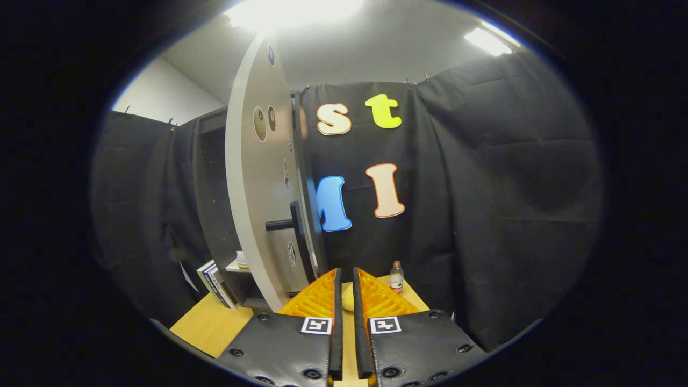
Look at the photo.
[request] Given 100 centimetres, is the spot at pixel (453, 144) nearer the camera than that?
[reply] Yes.
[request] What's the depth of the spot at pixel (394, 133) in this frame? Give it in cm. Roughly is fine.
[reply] 80 centimetres.
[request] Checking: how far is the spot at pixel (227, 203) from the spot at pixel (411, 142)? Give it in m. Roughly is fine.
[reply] 0.89 metres.
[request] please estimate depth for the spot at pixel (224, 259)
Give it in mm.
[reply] 475 millimetres.
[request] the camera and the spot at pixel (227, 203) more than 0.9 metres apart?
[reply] No.
